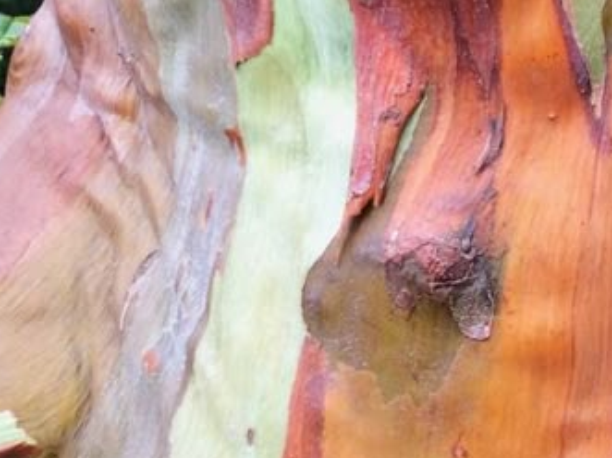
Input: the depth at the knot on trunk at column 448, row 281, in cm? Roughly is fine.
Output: It's 89 centimetres away.
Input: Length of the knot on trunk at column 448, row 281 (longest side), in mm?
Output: Estimated 41 millimetres.
